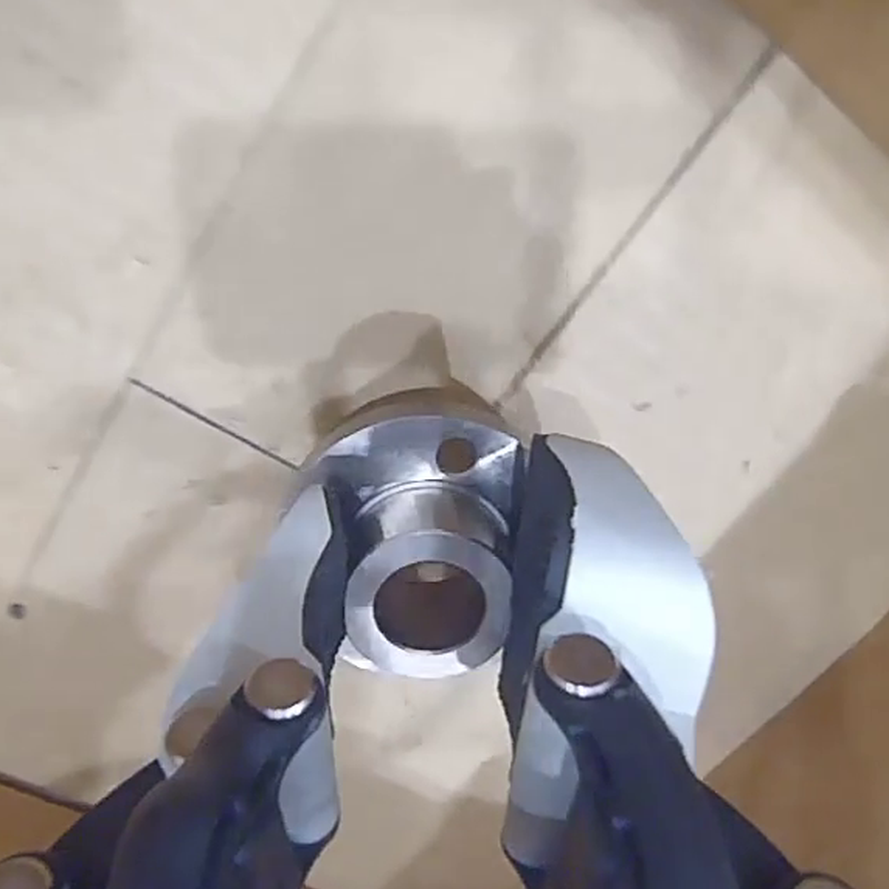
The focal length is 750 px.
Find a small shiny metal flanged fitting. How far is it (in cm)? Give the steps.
Location: (421, 618)
Endpoints: (410, 391), (410, 677)
Span in the image = 677 - 391 = 286 px
Physical span ≈ 4.9 cm
Distance = focal length × physical span / span in the image = 750 × 4.9 / 286 = 12.8 cm
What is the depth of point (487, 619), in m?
0.126
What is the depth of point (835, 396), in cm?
15.8
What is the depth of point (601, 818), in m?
0.075
